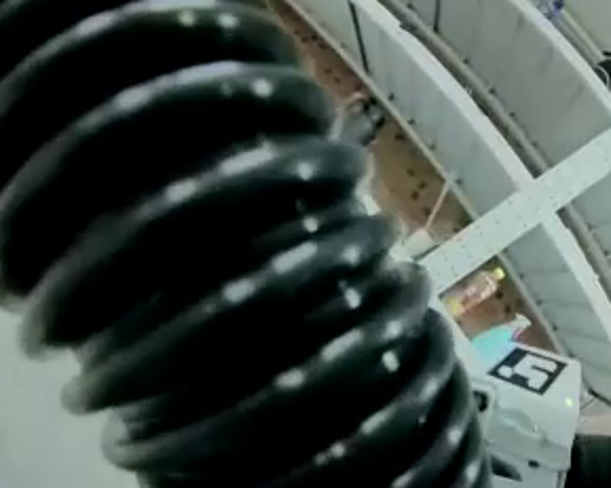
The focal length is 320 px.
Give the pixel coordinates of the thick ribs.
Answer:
(195,205)

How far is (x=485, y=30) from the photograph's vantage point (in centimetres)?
114.6

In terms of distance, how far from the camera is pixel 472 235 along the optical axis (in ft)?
2.718

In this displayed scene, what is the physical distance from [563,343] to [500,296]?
395mm

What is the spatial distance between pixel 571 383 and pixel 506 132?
1.640m

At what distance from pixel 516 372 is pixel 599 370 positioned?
4.190 ft

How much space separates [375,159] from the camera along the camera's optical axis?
161.7cm

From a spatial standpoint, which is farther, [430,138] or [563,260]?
[430,138]

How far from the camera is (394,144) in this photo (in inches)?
62.82

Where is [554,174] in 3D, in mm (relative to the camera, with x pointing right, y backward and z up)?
(705, -766, 244)

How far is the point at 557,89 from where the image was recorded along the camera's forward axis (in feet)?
3.092

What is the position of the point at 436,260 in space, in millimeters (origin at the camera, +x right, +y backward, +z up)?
(367, -854, -39)

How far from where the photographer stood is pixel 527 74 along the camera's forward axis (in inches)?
41.90

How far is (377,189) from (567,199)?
0.938m

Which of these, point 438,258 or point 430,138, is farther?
point 430,138

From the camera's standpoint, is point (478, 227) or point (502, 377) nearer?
point (502, 377)

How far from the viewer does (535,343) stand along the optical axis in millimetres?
1230

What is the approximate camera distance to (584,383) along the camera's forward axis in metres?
1.063
